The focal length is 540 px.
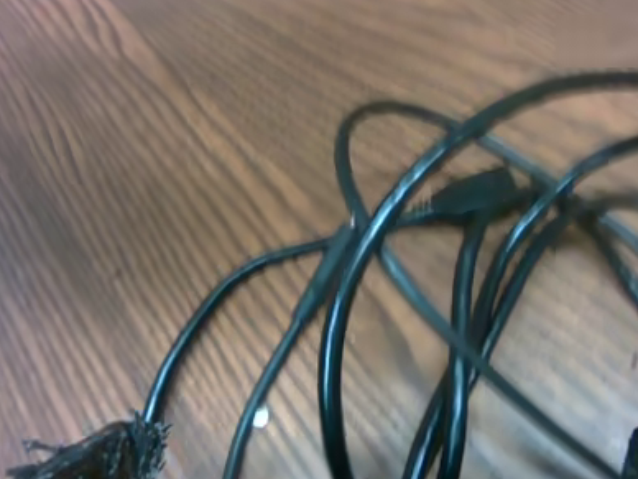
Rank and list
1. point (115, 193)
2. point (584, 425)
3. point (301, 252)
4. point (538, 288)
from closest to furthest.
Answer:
point (584, 425) → point (538, 288) → point (301, 252) → point (115, 193)

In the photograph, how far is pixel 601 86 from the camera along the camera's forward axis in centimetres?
20.7

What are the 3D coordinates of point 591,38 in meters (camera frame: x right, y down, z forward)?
(0.120, -0.089, 0.223)

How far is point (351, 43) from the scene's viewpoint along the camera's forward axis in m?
0.24

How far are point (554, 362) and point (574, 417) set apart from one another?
0.02 meters

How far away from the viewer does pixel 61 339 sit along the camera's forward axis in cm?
18.8

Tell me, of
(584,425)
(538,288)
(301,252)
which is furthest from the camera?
(301,252)

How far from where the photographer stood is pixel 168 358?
17.5 cm

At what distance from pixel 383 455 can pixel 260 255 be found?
7.9 centimetres

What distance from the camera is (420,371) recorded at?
0.526 ft

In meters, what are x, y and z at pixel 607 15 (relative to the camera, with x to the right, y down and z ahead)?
(0.131, -0.102, 0.229)

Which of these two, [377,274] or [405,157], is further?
[405,157]

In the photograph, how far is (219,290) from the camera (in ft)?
0.61

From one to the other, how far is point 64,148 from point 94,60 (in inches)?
2.09

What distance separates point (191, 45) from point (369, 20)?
3.25 inches

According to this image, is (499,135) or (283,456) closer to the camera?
(283,456)

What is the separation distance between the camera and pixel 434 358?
162 millimetres

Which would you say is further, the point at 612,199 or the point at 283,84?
the point at 283,84

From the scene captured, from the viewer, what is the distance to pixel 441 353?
0.532 ft

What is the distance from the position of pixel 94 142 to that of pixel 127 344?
0.09 m

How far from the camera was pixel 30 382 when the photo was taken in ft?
0.59

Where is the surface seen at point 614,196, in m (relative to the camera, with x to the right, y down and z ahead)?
(0.106, -0.016, 0.180)
